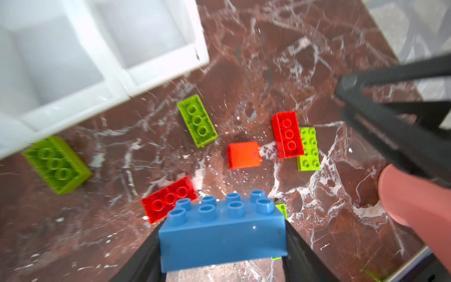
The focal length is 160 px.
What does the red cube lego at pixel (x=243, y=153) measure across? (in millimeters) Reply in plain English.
Just about 42 millimetres.
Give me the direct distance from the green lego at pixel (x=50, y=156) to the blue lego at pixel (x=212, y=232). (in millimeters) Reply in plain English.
The distance is about 238 millimetres.
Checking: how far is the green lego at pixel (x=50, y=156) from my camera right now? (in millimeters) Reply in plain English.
Its depth is about 193 millimetres.
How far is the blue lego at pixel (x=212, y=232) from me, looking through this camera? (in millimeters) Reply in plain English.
That's 78 millimetres.
